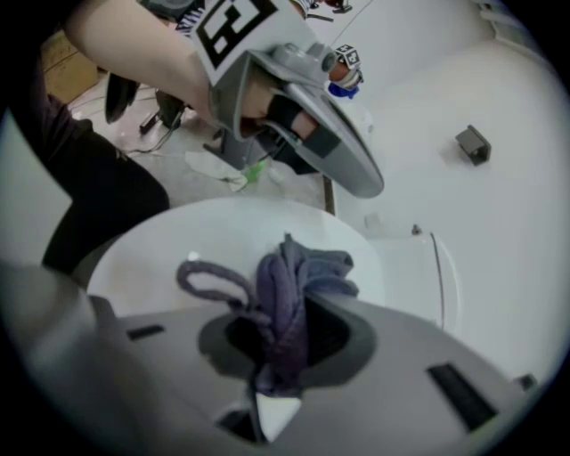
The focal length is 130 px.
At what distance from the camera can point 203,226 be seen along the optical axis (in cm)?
10.6

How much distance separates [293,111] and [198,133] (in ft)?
2.696

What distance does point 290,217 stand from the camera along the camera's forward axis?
165 mm

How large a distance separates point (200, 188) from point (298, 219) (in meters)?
0.557

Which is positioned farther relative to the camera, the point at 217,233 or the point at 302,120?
the point at 217,233

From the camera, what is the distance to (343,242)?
215 millimetres

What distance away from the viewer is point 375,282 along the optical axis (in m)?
0.248

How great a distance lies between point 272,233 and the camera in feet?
0.473

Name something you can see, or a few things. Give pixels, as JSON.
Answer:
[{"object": "cloth", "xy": [289, 294]}]

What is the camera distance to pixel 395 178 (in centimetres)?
68.5

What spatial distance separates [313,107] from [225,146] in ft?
0.327

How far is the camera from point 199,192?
52.3cm

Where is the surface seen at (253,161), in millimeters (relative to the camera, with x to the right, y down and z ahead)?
(-34, -64, 126)

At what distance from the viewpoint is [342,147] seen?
0.075 m

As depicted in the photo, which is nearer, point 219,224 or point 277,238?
point 219,224

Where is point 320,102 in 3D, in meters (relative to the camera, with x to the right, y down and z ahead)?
(0.021, -0.077, 0.066)

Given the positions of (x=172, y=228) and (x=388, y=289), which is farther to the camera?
(x=388, y=289)

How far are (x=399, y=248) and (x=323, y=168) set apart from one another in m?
0.384
